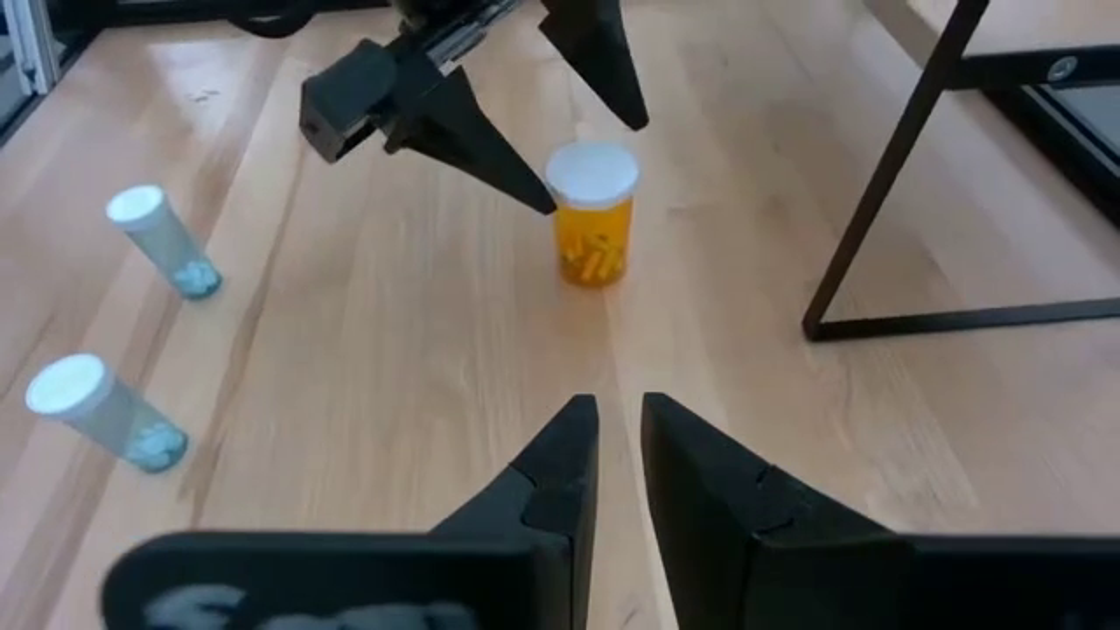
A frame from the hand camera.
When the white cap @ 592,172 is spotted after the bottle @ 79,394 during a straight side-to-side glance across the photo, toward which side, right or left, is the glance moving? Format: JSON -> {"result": "right"}
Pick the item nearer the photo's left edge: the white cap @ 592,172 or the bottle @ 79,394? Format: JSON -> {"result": "the bottle"}
